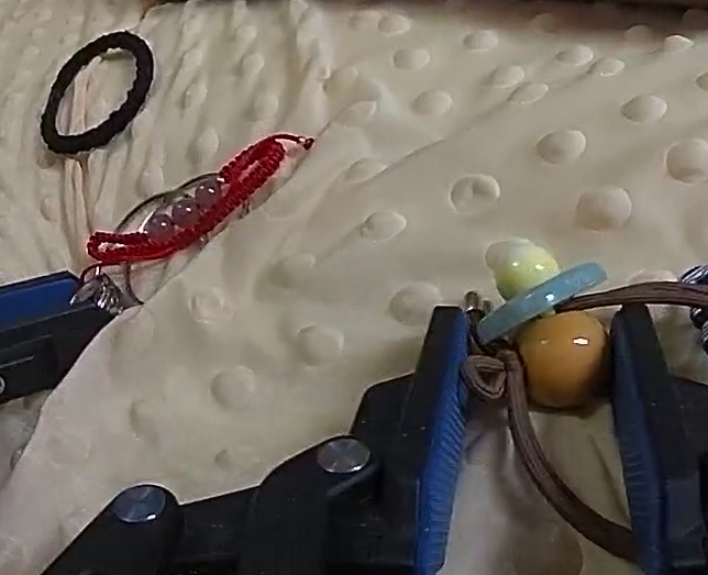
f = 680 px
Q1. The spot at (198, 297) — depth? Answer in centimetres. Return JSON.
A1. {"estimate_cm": 15.6}

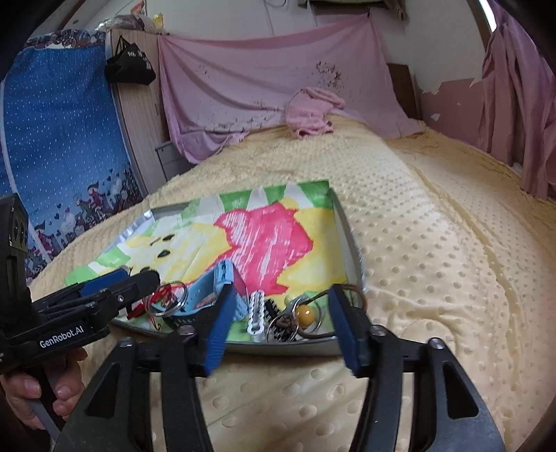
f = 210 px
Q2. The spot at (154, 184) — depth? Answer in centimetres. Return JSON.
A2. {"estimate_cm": 128.9}

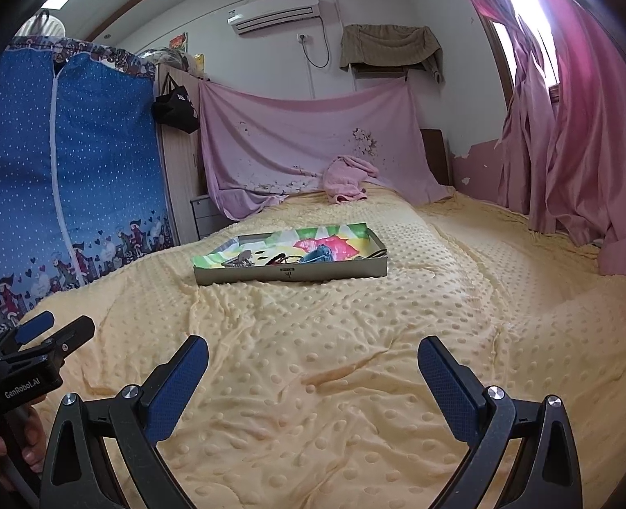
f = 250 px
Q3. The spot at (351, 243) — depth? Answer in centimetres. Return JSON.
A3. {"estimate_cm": 59.0}

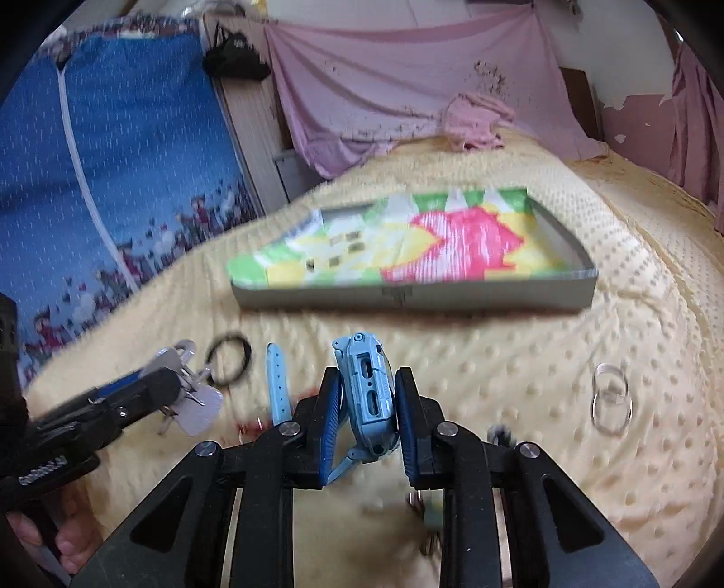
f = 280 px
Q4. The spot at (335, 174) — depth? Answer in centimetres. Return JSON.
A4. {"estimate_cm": 128.1}

